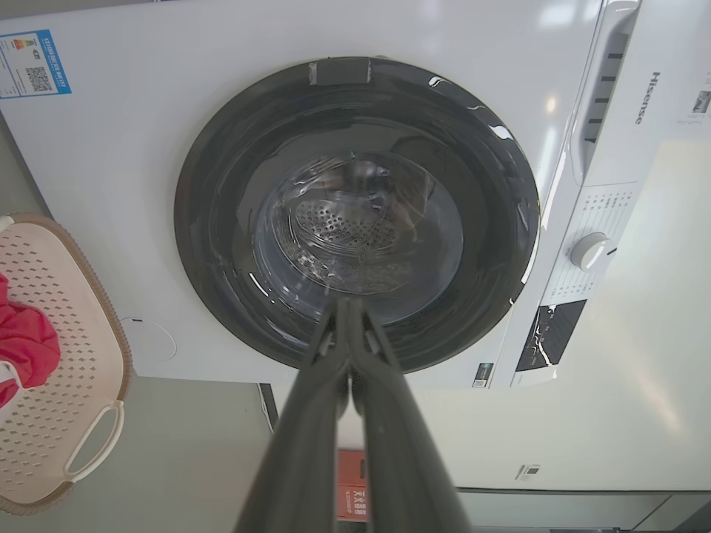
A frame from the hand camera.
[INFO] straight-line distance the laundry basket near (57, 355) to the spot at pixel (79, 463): 5.9 inches.
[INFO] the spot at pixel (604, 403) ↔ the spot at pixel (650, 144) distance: 36.2 inches.
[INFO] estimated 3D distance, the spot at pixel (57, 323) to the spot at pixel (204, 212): 10.5 inches.
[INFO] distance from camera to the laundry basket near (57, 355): 19.3 inches.
